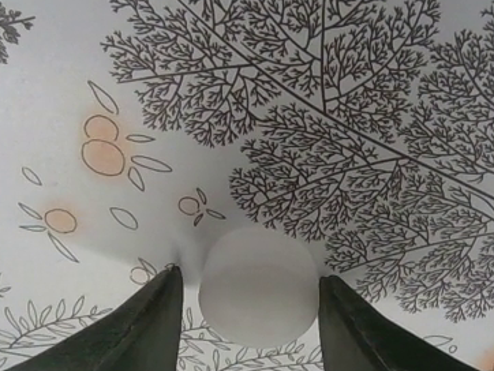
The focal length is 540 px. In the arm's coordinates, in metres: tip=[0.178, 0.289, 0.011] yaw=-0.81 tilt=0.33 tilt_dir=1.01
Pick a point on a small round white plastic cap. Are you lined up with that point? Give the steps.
Small round white plastic cap: at (259, 281)
Spot straight below the gripper: (248, 283)
Error right in the image ≈ 0.003 m
Error up in the image ≈ 0.005 m
Image right, in the arm's axes = (cos(yaw), sin(yaw)) = (cos(-0.81), sin(-0.81)) = (0.689, -0.724)
Image up, in the arm's axes = (-sin(yaw), cos(yaw)) = (0.724, 0.689)
Move = error right * image right + error up * image up = 0.003 * (0.689, -0.724) + 0.005 * (0.724, 0.689) = (0.006, 0.001) m
Goal = tip + move = (0.178, 0.289) + (0.006, 0.001) = (0.184, 0.290) m
Length of the move = sqrt(0.006^2 + 0.001^2) = 0.006 m
Lined up (within 0.02 m)? 0.006 < 0.02, so yes
